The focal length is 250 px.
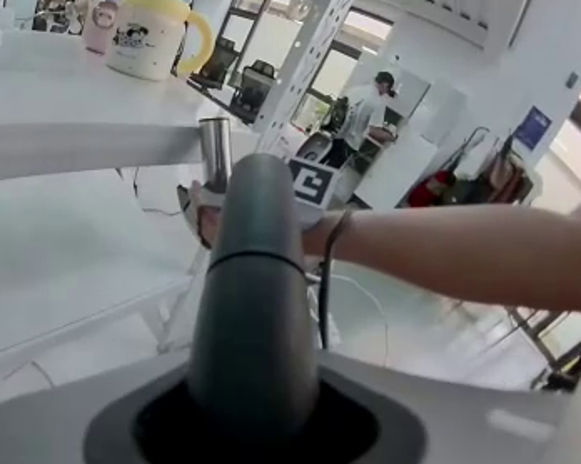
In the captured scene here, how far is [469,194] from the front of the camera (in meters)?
2.483

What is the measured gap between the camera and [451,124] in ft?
8.577

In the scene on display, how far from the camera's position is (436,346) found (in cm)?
164.4

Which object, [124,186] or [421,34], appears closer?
[124,186]

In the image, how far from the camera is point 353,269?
1772mm

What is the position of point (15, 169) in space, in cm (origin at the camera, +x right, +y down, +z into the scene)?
(-21.9, -5.0, 12.7)

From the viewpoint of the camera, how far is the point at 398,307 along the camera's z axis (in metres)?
1.711

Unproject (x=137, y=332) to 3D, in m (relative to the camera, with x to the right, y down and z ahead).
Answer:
(-0.551, 0.385, 0.786)

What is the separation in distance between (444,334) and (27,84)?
2.457 meters

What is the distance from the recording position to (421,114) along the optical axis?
271.3cm

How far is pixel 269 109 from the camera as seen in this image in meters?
0.358

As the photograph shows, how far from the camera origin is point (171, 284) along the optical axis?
50.5 cm

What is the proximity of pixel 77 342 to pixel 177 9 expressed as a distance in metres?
0.976

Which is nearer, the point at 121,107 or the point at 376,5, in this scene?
the point at 121,107

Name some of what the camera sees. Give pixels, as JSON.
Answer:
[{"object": "grey wand tube", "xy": [252, 294]}]

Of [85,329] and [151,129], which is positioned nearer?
[151,129]

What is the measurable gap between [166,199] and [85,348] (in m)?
1.289

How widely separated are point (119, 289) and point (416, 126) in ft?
10.761
